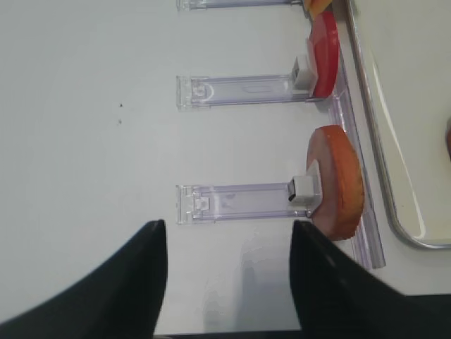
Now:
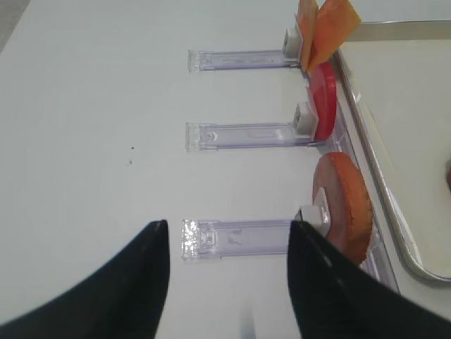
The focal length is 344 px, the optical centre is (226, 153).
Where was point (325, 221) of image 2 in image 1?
[318, 194]
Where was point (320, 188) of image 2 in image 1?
[315, 160]
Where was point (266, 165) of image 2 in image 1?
[261, 124]
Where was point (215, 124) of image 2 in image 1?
[208, 77]
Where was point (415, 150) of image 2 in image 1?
[418, 105]
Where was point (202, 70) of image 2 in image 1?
[192, 9]
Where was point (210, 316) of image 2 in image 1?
[205, 277]
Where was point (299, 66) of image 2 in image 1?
[301, 3]
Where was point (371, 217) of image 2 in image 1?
[362, 200]
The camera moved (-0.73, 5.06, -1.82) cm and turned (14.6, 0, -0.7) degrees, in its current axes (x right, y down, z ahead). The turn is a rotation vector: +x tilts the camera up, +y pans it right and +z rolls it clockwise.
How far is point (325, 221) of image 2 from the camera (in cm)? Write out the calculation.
In image 1: (318, 194)
Lens distortion: small
With the camera's turn undone = (318, 194) rotated by (-14.6, 0, 0.7) degrees = (323, 289)
Disparity in y = 289 - 221 = 68 px
Pixels from centre = 289 - 153 = 136 px
Depth = (focal length × move down - pixels from centre × move ahead) / disparity = (344 × 5.06 - 136 × (-1.82)) / 68 = (1740.64 - (-247.52)) / 68 = 1988.16 / 68 = 29.2 cm
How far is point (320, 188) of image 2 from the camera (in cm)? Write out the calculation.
In image 1: (315, 160)
Lens distortion: small
With the camera's turn undone = (315, 160) rotated by (-14.6, 0, 0.7) degrees = (318, 251)
Disparity in y = 251 - 188 = 63 px
Pixels from centre = 251 - 153 = 98 px
Depth = (focal length × move down - pixels from centre × move ahead) / disparity = (344 × 5.06 - 98 × (-1.82)) / 63 = (1740.64 - (-178.36)) / 63 = 1919 / 63 = 30.5 cm
